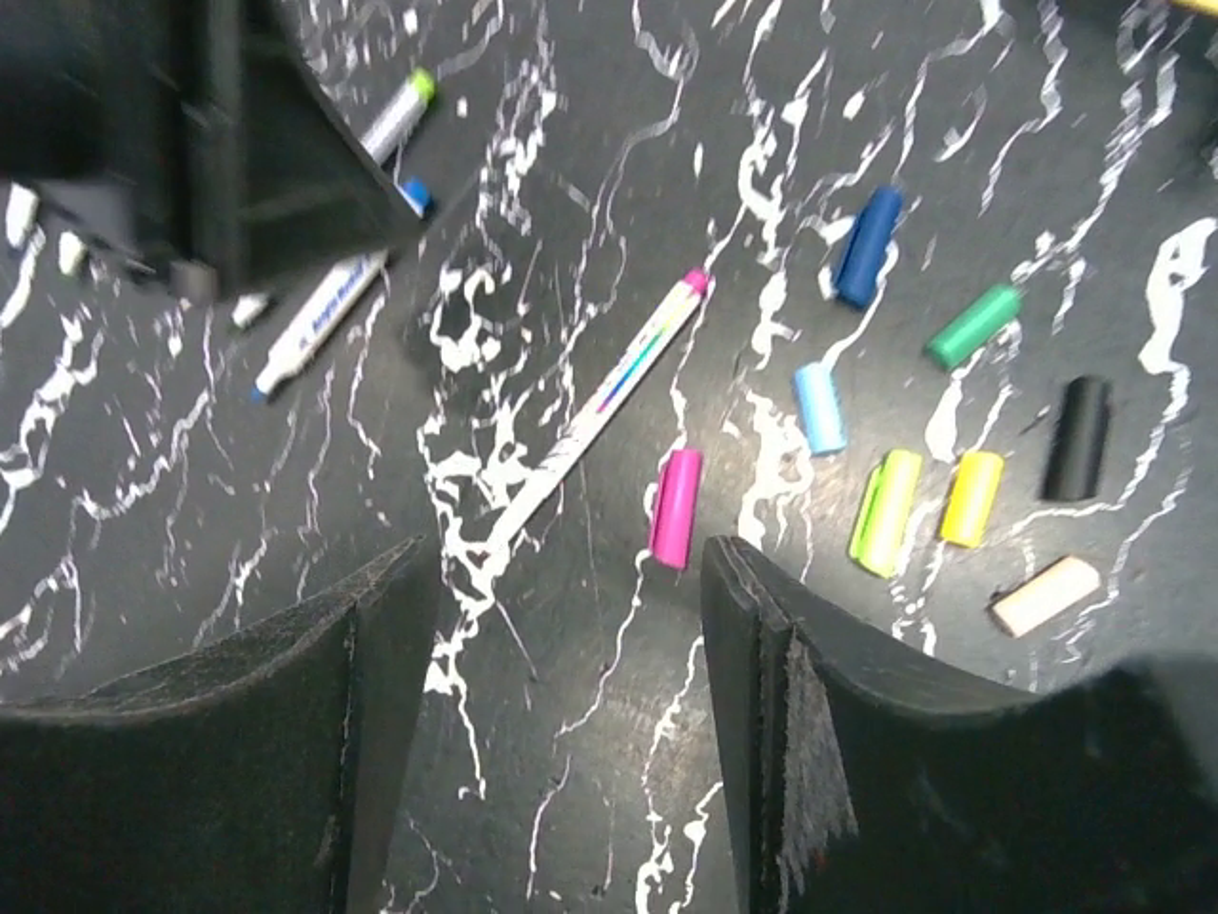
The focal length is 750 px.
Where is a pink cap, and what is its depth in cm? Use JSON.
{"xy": [678, 476], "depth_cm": 26.5}
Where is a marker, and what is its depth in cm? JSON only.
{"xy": [682, 303], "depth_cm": 27.6}
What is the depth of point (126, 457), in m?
0.326
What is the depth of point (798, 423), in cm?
26.7
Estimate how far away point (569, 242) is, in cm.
29.2
